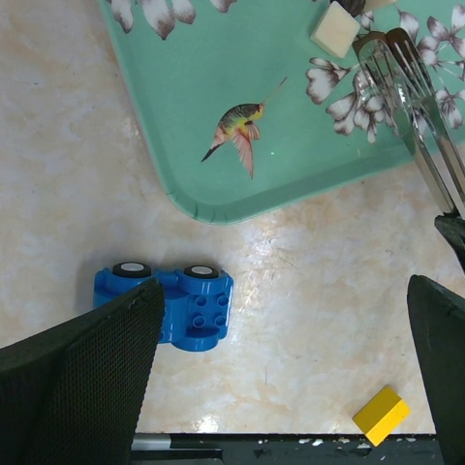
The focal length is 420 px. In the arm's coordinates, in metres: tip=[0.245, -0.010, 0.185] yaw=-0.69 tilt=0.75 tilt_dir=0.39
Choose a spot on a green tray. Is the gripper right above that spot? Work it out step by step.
Green tray: at (214, 68)
Where the gripper would land: (196, 215)
Offset right in the picture ≈ 0.019 m
Offset up in the picture ≈ 0.097 m
Picture right, in the arm's axes = (cos(yaw), sin(yaw)) = (cos(-0.69), sin(-0.69)) = (0.771, -0.637)
Picture up, in the arm's axes = (-sin(yaw), cos(yaw)) = (0.637, 0.771)
Move = offset right × picture right + offset up × picture up = 0.019 × (0.771, -0.637) + 0.097 × (0.637, 0.771) = (0.076, 0.063) m
Target = tip + move = (0.245, -0.010) + (0.076, 0.063) = (0.321, 0.053) m
Length of the move = √(0.076² + 0.063²) = 0.099 m
Lined up (within 0.02 m)? 0.099 ≥ 0.02, so no
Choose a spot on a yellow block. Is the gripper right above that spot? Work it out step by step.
Yellow block: at (386, 411)
Where the gripper would land: (196, 215)
Offset right in the picture ≈ 0.179 m
Offset up in the picture ≈ -0.210 m
Picture right, in the arm's axes = (cos(yaw), sin(yaw)) = (cos(-0.69), sin(-0.69)) = (0.771, -0.637)
Picture up, in the arm's axes = (-sin(yaw), cos(yaw)) = (0.637, 0.771)
Move = offset right × picture right + offset up × picture up = 0.179 × (0.771, -0.637) + (-0.210) × (0.637, 0.771) = (0.004, -0.276) m
Target = tip + move = (0.245, -0.010) + (0.004, -0.276) = (0.249, -0.286) m
Length of the move = √(0.004² + (-0.276)²) = 0.276 m
Lined up (within 0.02 m)? 0.276 ≥ 0.02, so no
